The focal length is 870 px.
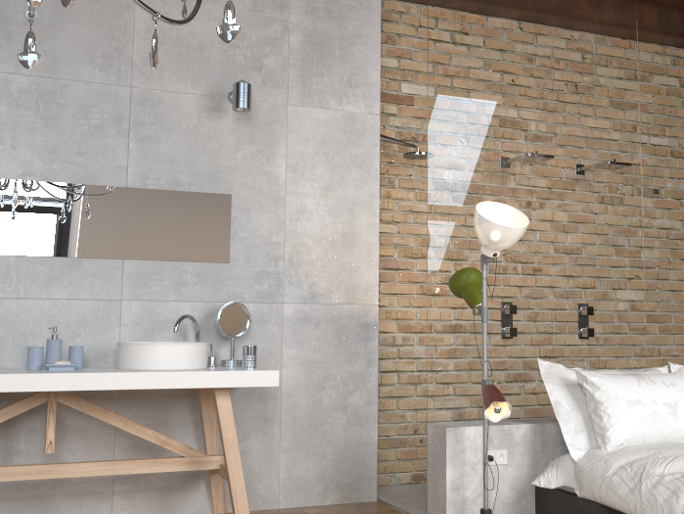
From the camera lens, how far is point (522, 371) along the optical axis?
4.64 metres

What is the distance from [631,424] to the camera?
4.10m

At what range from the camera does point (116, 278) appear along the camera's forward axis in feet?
14.9

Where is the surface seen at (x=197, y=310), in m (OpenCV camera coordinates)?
(-0.77, 0.28, 4.68)

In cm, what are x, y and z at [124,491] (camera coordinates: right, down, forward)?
(-109, 118, 449)

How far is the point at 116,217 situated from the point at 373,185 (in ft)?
4.82

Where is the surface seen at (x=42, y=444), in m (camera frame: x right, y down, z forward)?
(-1.46, 0.92, 4.37)

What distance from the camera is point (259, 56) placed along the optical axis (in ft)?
16.1

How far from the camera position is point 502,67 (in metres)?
4.73

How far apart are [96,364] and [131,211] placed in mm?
799

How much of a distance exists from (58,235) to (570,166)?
279cm

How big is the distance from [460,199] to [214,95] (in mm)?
1470

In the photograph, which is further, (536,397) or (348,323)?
(348,323)

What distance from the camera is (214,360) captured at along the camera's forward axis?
452 centimetres

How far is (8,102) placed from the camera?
441cm

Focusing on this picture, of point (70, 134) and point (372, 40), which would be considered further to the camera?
point (372, 40)

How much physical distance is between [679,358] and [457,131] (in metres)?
1.90

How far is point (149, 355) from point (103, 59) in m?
1.61

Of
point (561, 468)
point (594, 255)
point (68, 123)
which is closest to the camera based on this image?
point (561, 468)

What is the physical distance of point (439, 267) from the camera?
4510 mm

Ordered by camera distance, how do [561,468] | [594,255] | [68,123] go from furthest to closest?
[594,255] → [68,123] → [561,468]

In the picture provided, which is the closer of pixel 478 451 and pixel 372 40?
pixel 478 451

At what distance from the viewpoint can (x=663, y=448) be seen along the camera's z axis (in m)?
3.95
